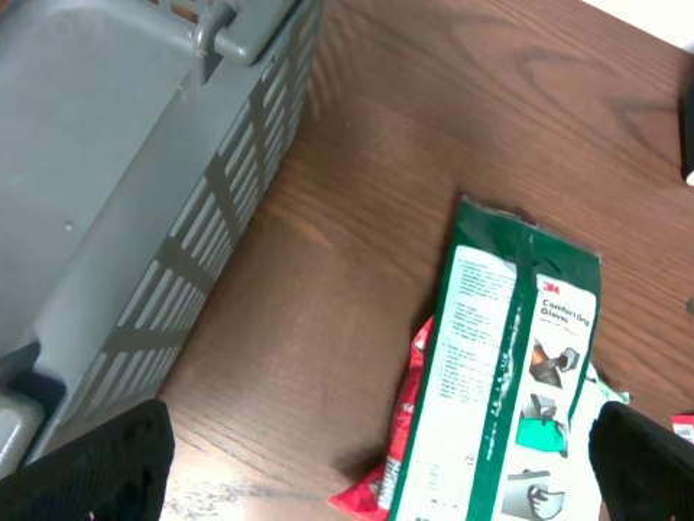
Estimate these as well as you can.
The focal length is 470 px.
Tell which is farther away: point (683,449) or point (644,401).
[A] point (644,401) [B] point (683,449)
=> A
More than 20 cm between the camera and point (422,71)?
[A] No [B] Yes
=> B
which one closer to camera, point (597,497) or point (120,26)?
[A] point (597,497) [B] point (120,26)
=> A
